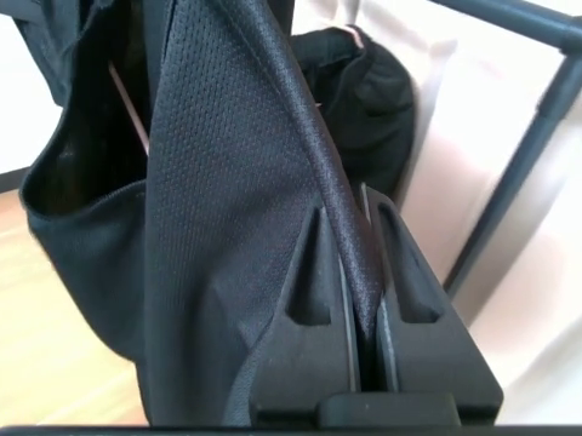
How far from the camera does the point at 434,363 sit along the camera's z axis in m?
0.072

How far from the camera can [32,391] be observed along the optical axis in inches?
43.60

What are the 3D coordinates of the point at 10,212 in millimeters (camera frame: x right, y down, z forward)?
(-1035, -21, 1522)

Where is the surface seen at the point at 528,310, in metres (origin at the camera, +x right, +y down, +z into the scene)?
(0.381, 0.149, 0.601)

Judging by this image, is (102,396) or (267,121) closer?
(267,121)

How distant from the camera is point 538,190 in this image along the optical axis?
1.584ft

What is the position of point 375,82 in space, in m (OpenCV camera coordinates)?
(0.111, -0.177, 0.507)

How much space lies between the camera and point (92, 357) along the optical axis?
118.4 cm

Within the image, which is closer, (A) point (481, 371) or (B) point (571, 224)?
(A) point (481, 371)

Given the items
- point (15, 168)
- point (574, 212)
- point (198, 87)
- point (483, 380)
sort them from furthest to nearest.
point (15, 168) > point (574, 212) > point (198, 87) > point (483, 380)

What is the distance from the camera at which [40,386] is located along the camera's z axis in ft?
3.670

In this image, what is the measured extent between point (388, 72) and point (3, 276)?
1.402 meters

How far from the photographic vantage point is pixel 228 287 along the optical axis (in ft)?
0.515

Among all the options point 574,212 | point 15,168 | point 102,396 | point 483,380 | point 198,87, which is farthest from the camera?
point 15,168

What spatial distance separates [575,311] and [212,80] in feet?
2.180

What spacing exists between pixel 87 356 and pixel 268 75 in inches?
51.27

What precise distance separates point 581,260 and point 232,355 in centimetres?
54.7

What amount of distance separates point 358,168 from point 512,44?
25.2 cm

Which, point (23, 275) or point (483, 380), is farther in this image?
point (23, 275)

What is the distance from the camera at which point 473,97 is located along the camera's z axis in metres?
0.502

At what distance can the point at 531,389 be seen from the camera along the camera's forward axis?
66.6 centimetres

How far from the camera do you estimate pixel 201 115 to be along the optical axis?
0.125 metres
